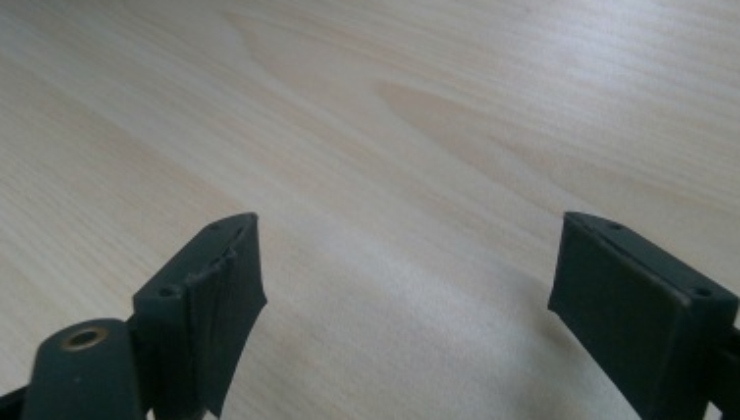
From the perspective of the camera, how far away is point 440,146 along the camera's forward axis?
14.2 cm

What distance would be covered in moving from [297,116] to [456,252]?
0.075m

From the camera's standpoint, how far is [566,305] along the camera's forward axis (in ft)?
0.307

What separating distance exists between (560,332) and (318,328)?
64mm

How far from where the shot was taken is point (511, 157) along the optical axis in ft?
0.453

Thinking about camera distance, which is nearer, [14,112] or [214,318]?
[214,318]

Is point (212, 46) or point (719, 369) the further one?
point (212, 46)

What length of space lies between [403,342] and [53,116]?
15.8 cm

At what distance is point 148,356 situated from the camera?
66 millimetres

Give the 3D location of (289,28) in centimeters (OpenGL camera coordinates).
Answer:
(-3.4, 7.6, -17.7)

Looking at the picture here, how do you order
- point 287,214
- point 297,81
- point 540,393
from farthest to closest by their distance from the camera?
point 297,81 > point 287,214 > point 540,393

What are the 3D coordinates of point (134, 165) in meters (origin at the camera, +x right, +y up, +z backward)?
(-0.083, 0.015, -0.148)

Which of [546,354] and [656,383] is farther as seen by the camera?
[546,354]

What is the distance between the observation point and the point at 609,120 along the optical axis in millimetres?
142

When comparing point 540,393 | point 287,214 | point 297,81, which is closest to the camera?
point 540,393

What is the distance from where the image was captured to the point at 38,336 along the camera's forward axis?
0.120 meters

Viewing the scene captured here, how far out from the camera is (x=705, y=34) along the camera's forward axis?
15.8 cm

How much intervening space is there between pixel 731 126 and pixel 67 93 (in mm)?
242

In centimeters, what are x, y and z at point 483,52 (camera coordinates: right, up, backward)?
(4.3, 6.0, -16.2)

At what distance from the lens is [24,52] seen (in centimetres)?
18.5

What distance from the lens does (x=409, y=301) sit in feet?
0.387

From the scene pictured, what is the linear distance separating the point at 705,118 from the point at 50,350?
0.598 ft
